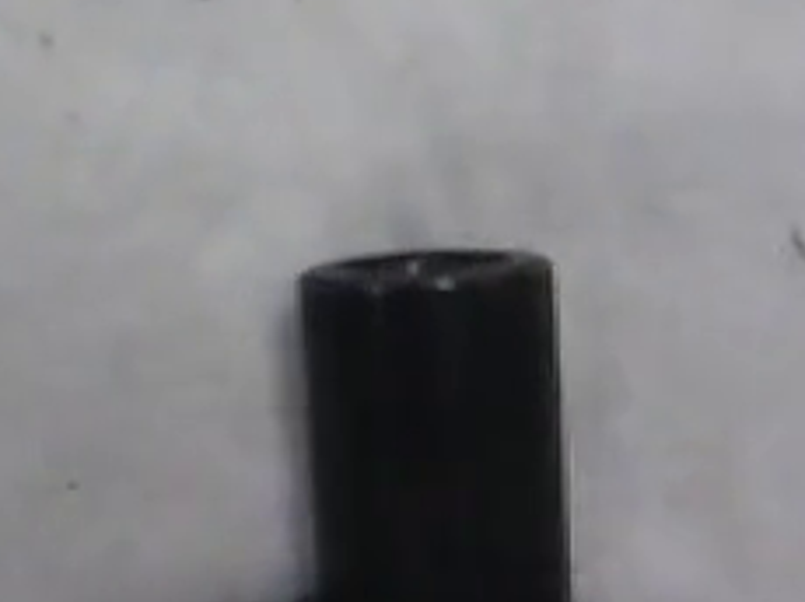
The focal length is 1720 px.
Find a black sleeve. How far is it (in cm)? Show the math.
Position in the image: (428, 484)
Edge pixels: (312, 524), (564, 511)
Size in the image = √((564 - 312)² + (524 - 511)²) = 252 px
Real size ≈ 1.7 cm
Distance from the camera = focal length × real size / size in the image = 1720 × 1.7 / 252 = 11.6 cm
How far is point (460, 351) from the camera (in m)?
0.111
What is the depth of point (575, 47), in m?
0.124
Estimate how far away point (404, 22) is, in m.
0.121
